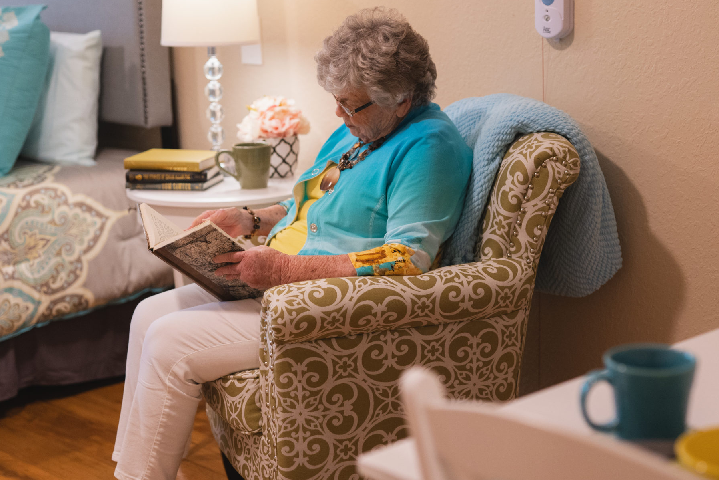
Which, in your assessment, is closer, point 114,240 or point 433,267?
point 433,267

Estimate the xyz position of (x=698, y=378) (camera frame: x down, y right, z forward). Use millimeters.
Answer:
(150, 367, 1040)

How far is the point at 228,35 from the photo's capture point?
8.51ft

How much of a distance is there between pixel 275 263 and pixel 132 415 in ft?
1.45

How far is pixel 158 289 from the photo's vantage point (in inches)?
118

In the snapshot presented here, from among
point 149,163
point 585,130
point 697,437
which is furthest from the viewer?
point 149,163

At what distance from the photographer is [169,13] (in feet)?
8.68

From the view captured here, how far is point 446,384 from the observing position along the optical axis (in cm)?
177

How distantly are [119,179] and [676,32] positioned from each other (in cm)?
177

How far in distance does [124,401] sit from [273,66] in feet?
3.93

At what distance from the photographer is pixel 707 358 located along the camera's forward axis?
3.58 feet

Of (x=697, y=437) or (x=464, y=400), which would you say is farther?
(x=464, y=400)

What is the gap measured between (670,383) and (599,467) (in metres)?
0.22

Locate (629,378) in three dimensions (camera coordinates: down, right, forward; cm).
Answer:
(12, 23, 82)

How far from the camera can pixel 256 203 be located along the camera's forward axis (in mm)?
2504

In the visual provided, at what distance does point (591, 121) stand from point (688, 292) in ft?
1.33

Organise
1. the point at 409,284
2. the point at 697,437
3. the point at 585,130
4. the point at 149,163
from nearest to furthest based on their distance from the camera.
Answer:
the point at 697,437 < the point at 409,284 < the point at 585,130 < the point at 149,163

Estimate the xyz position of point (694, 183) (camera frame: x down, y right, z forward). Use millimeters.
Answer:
(-110, 653, 1869)

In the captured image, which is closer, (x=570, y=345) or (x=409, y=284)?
(x=409, y=284)

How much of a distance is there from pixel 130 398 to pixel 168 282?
1017 mm

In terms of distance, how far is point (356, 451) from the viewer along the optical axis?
1751 mm

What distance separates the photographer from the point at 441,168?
183 centimetres

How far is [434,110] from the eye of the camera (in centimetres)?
195
